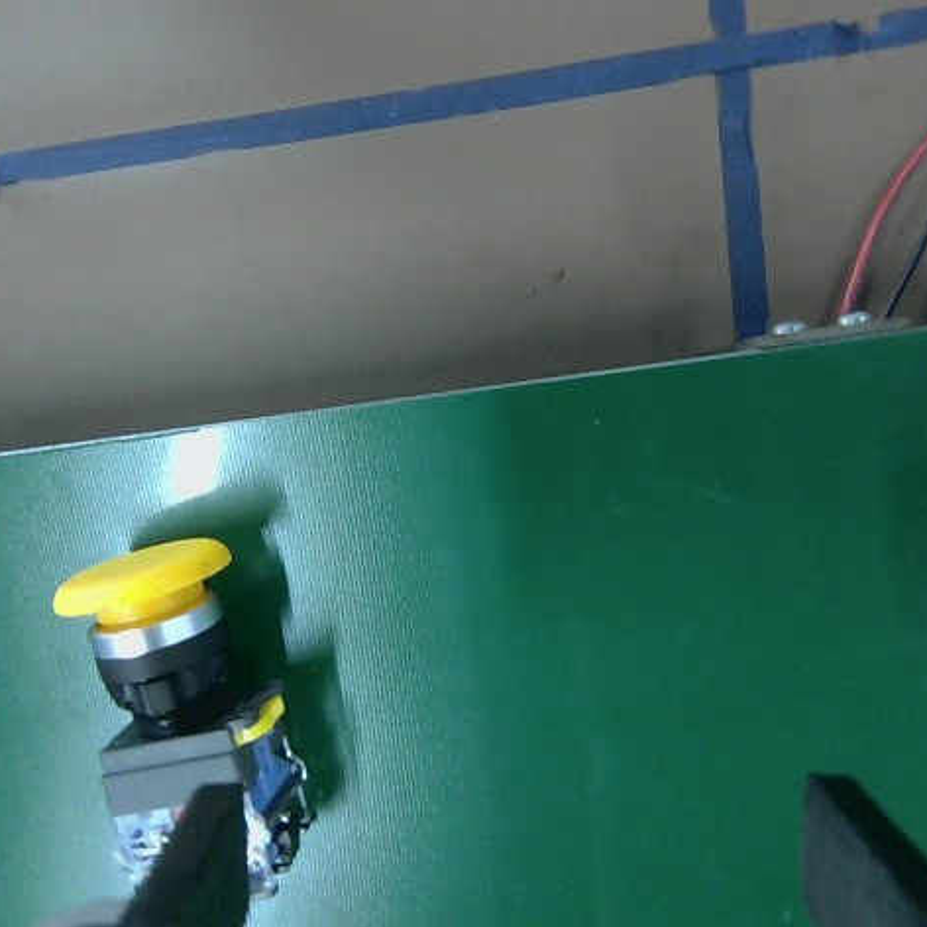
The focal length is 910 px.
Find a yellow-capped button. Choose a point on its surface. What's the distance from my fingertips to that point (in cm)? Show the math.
Where the fingertips would meet: at (518, 800), depth ≈ 16.0 cm
Yellow-capped button: at (154, 584), depth ≈ 20.6 cm
Ahead = object depth - fingertip depth = 20.6 - 16.0 = 4.6 cm
Right of the fingertips ≈ -7.9 cm
Down from the fingertips ≈ -3.2 cm
Straight-line distance = sqrt(ahead^2 + right^2 + down^2) = sqrt(4.6^2 + (-7.9)^2 + (-3.2)^2) = 9.7 cm
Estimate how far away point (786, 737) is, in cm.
21.0
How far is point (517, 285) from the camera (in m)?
0.280
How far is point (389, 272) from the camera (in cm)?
28.4
